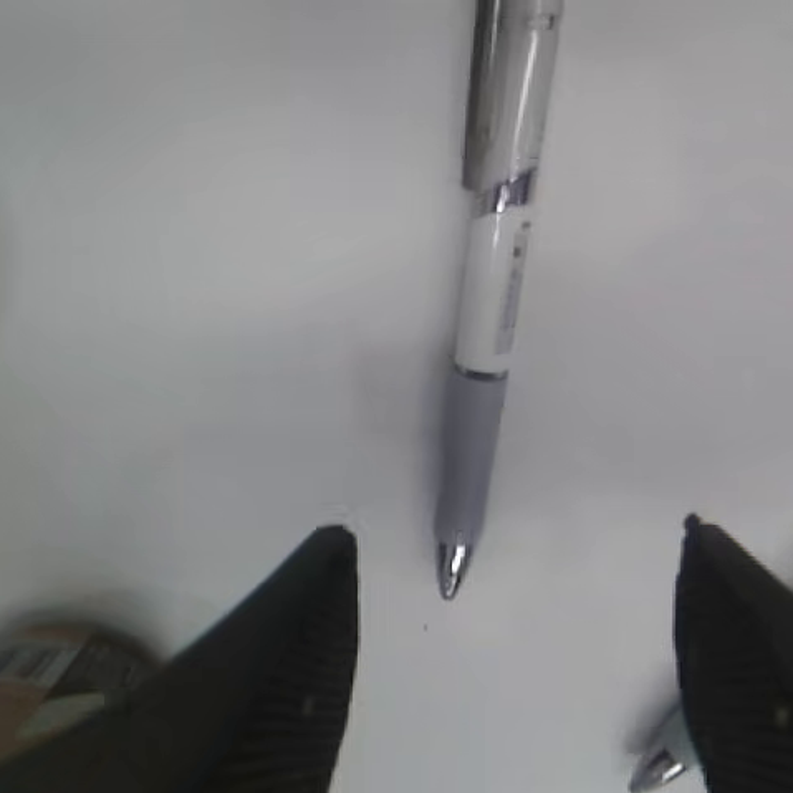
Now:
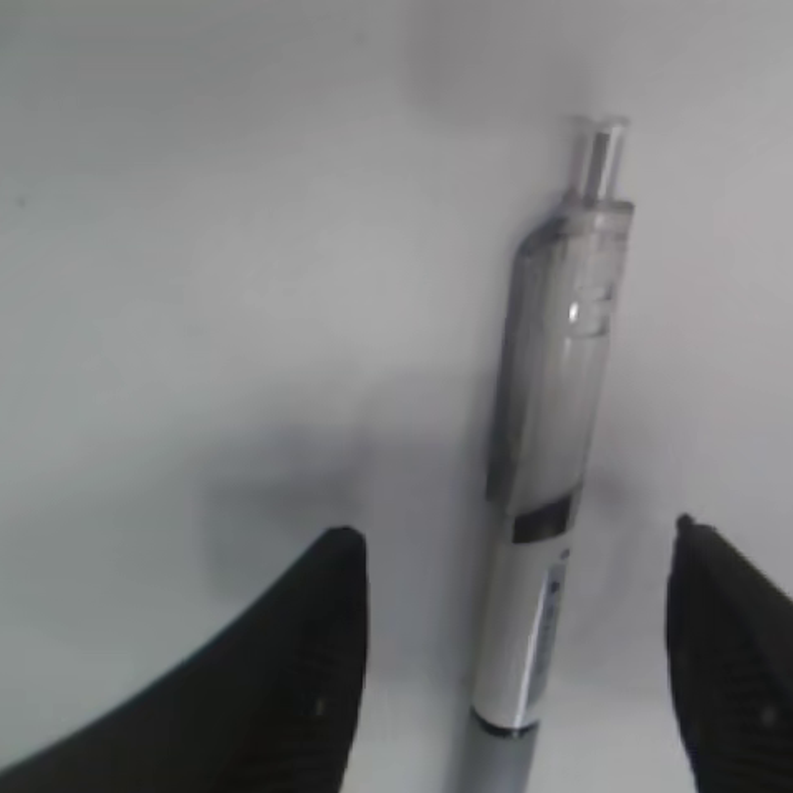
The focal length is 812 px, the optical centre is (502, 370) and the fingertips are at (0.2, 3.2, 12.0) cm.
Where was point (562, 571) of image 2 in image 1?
[524, 241]
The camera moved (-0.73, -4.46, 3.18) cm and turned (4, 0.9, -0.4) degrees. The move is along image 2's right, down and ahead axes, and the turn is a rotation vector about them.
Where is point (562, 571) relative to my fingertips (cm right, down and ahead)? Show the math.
Same point in image 1: (524, 241)
Lens distortion: small
Corrected for the turn = (524, 241) rotated by (-4, -0.9, 0.4) degrees = (512, 299)
Shift in y = 299 − 571 = -272 px
Pixels from centre = 299 − 370 = -71 px
Depth = (focal length × move down − pixels from centre × move ahead) / shift = (812 × (-4.46) − (-71) × 3.18) / (-272) = (-3621.52 − (-225.78)) / (-272) = -3395.74 / (-272) = 12.5 cm
Right of the camera = (x − centre x) × depth / focal length = (562 − 502) × 12.5 / 812 = 0.9 cm
Down from the camera = (y − centre y) × depth / focal length = (571 − 370) × 12.5 / 812 = 3.1 cm
Offset = (right, down, depth) − fingertips = (0.9, 3.1, 12.5) − (0.2, 3.2, 12.0) = (0.7, -0.1, 0.5) cm
Between the fingers? yes
